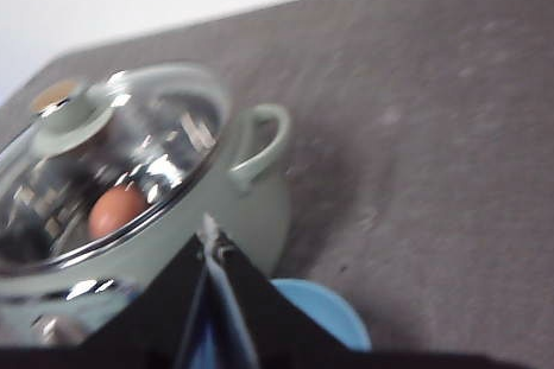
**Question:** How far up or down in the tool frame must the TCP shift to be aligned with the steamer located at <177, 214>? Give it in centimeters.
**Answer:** down by 9.0 cm

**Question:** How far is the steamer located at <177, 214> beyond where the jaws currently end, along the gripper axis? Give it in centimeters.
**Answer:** 17.8 cm

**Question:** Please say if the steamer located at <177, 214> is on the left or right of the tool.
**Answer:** left

